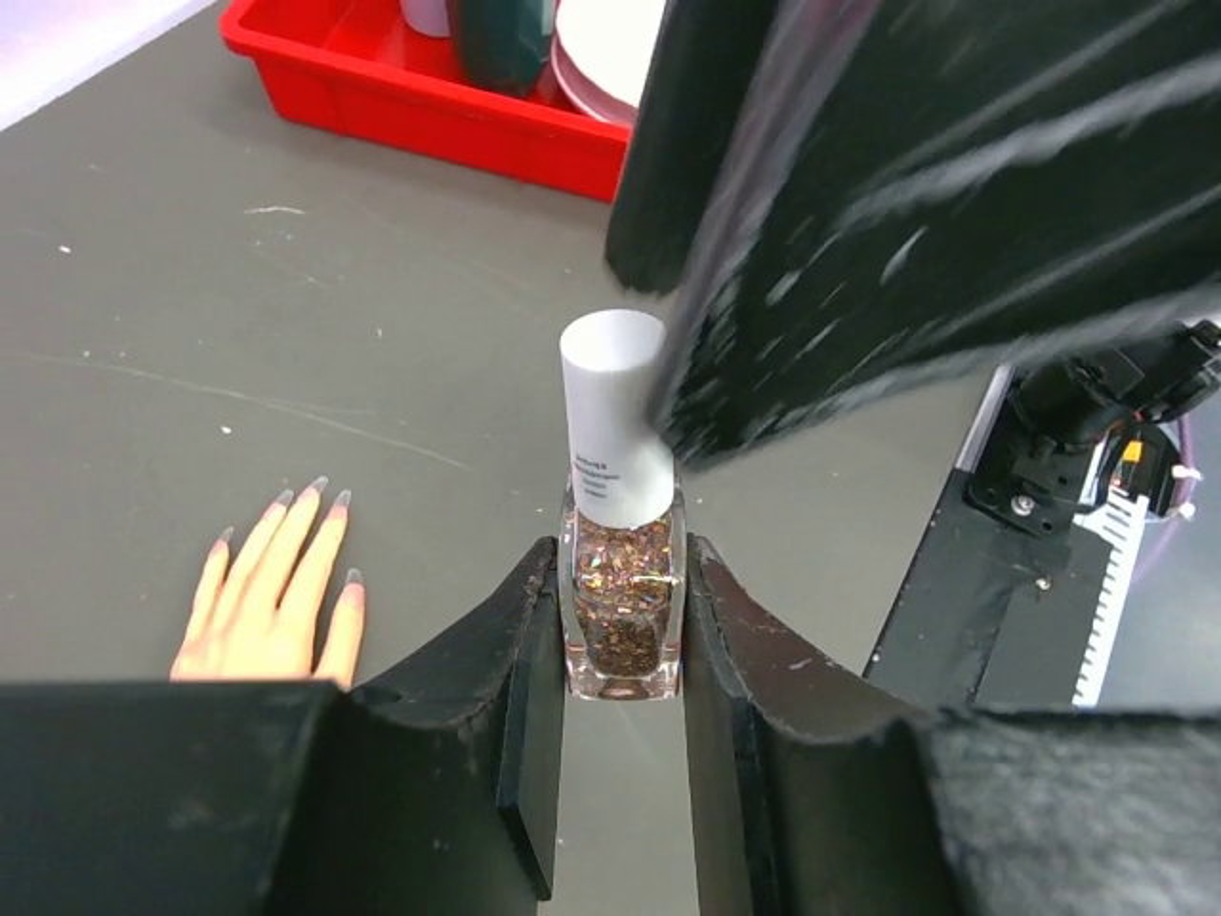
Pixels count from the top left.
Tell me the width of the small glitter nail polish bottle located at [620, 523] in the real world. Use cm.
Just about 1.9 cm.
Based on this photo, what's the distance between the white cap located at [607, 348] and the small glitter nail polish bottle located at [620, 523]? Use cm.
Estimated: 2.9 cm.
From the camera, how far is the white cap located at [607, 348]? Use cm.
The white cap located at [607, 348] sits about 10.1 cm away.
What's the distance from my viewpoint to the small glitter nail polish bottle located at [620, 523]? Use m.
The small glitter nail polish bottle located at [620, 523] sits about 0.115 m away.
